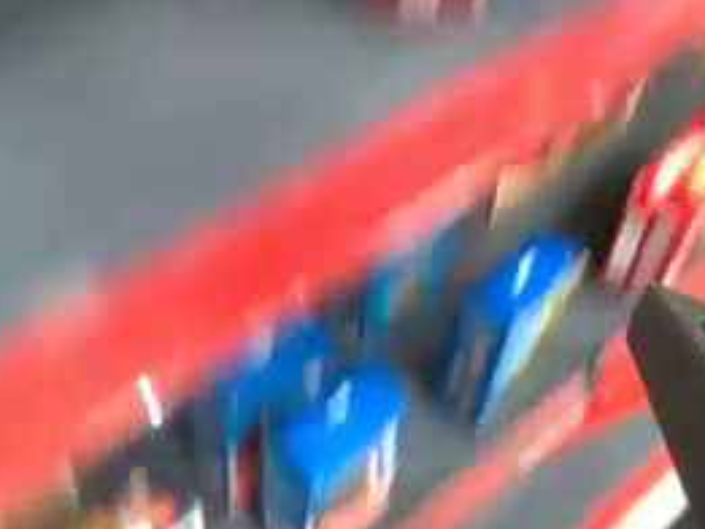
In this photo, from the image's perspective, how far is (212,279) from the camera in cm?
29.2

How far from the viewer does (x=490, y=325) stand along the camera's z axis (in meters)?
0.676

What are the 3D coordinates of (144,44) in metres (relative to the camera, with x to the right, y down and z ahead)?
(-0.085, -0.089, 0.361)

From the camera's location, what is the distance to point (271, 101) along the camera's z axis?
0.340 meters

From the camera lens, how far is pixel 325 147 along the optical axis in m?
0.325

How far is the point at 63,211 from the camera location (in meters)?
0.283

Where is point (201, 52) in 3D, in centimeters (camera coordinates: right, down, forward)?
(-6.2, -8.5, 36.0)

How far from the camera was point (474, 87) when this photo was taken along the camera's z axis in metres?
0.371

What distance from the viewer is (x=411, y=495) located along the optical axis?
0.688 meters

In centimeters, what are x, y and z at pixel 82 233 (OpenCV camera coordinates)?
(-8.7, -1.0, 27.7)

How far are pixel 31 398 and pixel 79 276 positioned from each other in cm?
4.0

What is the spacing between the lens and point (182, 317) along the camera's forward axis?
28.7 centimetres

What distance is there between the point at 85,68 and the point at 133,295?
118mm

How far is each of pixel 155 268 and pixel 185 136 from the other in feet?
0.214

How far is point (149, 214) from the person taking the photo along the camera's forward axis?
28.7 cm
